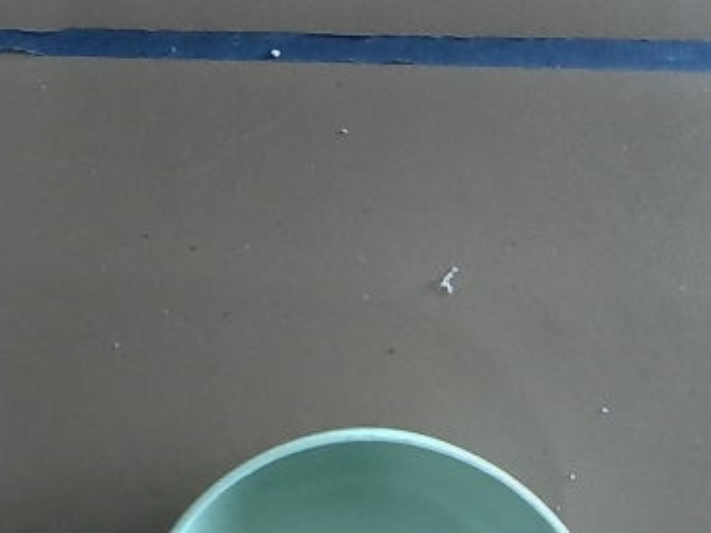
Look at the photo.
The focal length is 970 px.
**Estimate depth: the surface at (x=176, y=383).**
32.9 cm, roughly.

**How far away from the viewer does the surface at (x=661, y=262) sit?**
Maybe 32.2 cm.

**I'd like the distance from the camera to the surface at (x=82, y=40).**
Estimated at 31.9 cm.

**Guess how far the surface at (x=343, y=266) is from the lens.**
About 32.4 cm from the camera.

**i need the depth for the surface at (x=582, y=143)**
Roughly 31.9 cm from the viewpoint.

